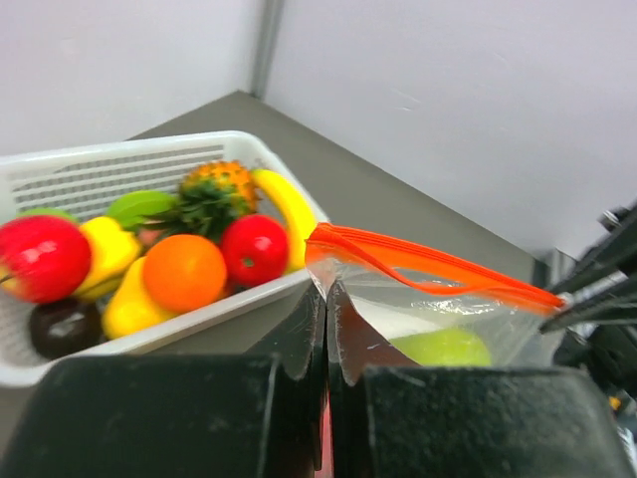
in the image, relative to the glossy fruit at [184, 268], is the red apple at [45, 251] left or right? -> left
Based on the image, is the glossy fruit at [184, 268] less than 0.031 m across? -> no
